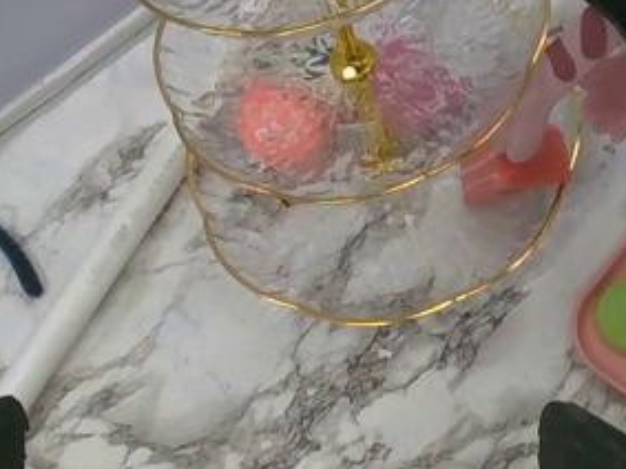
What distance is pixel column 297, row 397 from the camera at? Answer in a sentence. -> From where the picture was taken, pixel column 297, row 397 is about 51.8 cm away.
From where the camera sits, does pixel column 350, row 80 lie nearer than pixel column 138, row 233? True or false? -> True
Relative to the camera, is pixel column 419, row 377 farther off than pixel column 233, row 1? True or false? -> True
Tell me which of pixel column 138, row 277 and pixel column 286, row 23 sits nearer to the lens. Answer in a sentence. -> Pixel column 138, row 277 and pixel column 286, row 23 differ in depth, and the closer of them is pixel column 286, row 23.
